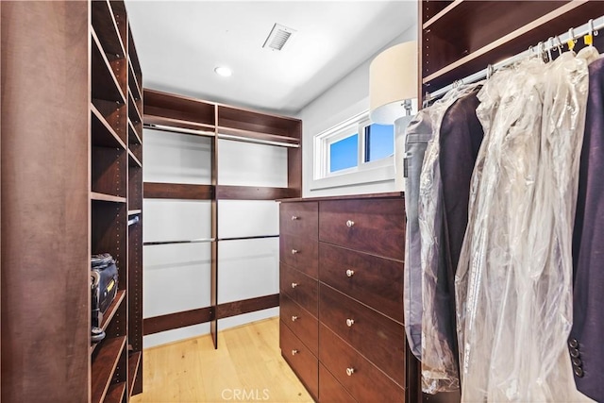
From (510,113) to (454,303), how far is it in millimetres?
534

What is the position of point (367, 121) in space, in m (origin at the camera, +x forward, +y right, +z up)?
(2.01, 0.52, 0.64)

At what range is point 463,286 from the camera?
2.33ft

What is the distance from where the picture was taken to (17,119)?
0.59 metres

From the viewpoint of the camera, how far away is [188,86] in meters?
2.27

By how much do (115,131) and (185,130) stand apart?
1112 millimetres

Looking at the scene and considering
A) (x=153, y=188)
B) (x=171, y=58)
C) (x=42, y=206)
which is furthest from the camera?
(x=153, y=188)

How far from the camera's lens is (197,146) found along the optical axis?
2.42m

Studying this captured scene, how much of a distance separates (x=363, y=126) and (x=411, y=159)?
1.32m

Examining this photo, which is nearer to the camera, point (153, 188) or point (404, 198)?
point (404, 198)

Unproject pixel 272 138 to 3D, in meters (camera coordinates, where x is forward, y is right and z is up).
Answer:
(2.61, -0.31, 0.65)

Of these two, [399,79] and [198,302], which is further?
[198,302]

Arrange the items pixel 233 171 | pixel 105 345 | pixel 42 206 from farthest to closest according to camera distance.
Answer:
1. pixel 233 171
2. pixel 105 345
3. pixel 42 206

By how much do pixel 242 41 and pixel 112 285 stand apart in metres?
1.54

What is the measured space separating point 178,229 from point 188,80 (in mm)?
1316

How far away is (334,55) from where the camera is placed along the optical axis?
69.3 inches

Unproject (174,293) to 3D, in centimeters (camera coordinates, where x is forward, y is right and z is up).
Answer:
(231, -117, -84)

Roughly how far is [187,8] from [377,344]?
74.6 inches

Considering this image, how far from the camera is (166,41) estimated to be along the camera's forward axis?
5.37 ft

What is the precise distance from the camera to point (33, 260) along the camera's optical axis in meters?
0.61

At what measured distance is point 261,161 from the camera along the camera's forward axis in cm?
276

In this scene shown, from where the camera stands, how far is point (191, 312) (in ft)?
7.73

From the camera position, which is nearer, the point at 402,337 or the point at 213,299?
the point at 402,337
